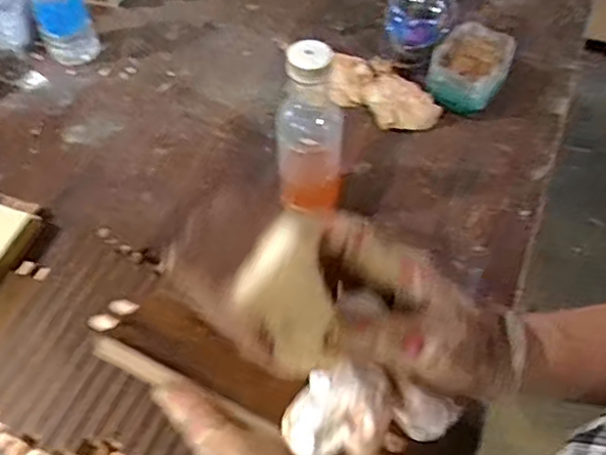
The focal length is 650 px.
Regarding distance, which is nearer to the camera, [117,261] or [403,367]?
[403,367]

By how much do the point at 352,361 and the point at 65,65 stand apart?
70.5cm

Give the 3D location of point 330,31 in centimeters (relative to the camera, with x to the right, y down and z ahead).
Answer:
(3.7, -26.4, 87.2)

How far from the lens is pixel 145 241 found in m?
0.700

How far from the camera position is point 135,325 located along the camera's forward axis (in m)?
0.406

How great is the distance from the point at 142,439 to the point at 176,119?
1.348ft

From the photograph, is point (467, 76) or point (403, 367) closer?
point (403, 367)

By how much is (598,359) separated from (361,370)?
14.7cm

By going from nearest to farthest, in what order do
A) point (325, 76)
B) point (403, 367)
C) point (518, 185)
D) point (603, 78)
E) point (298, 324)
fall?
1. point (298, 324)
2. point (403, 367)
3. point (325, 76)
4. point (518, 185)
5. point (603, 78)

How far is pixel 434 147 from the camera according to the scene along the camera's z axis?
2.469 ft

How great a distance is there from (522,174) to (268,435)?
0.488 meters

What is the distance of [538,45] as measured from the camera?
810mm

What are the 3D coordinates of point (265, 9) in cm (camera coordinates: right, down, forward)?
(-5.2, -30.1, 89.7)

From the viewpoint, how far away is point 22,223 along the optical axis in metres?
0.677

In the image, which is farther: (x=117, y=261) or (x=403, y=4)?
(x=403, y=4)

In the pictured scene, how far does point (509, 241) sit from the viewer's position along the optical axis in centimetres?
68.1

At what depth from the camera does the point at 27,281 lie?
2.106ft

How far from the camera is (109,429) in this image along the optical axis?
1.744 feet

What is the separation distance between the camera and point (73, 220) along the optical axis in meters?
0.708

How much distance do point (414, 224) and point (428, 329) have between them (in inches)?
15.72

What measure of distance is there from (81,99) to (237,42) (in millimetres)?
222

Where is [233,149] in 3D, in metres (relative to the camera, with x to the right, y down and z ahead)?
(-0.082, -0.093, 0.772)

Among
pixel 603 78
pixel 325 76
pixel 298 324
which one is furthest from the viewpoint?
pixel 603 78
